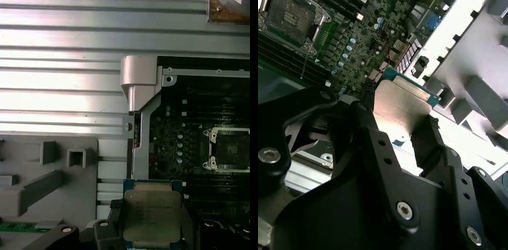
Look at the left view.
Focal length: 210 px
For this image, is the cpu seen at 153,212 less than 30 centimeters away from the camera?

Yes.

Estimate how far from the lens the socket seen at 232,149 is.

Somewhere near 33.8 centimeters.

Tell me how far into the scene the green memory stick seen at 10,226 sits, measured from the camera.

I'd estimate 36.4 centimeters.

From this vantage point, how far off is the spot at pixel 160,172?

Close to 34.6 centimeters.

